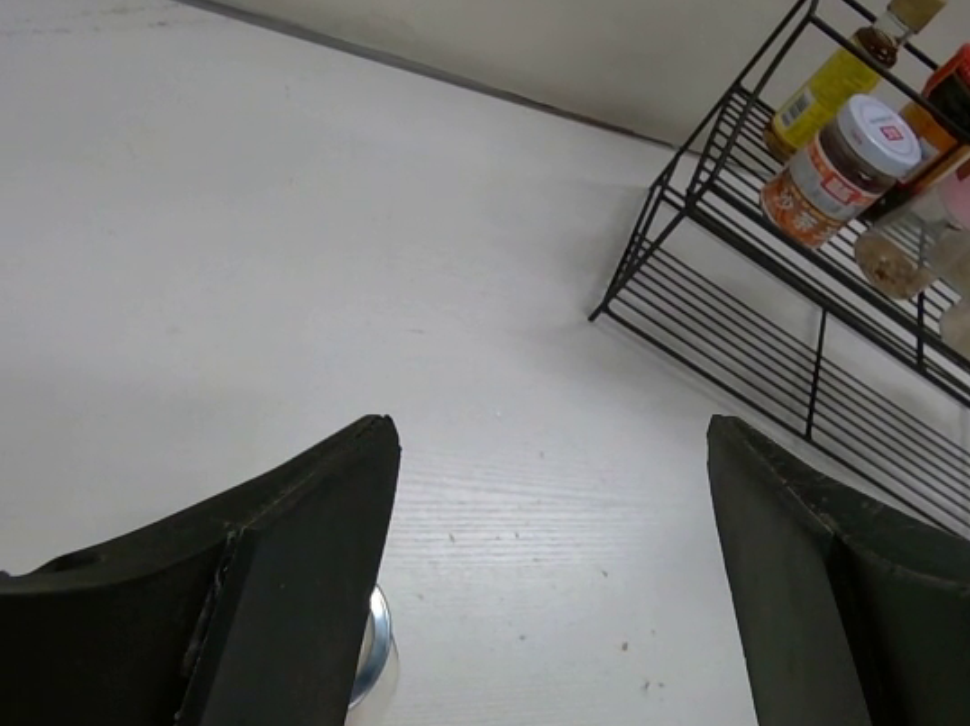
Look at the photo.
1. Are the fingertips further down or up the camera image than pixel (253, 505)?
In the camera image, the fingertips appear further up.
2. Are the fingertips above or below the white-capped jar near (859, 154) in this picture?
In the picture, the fingertips are below the white-capped jar near (859, 154).
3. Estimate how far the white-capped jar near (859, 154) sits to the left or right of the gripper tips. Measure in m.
From here, 0.183 meters right.
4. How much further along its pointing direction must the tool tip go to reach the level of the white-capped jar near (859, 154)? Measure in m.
0.292 meters ahead.
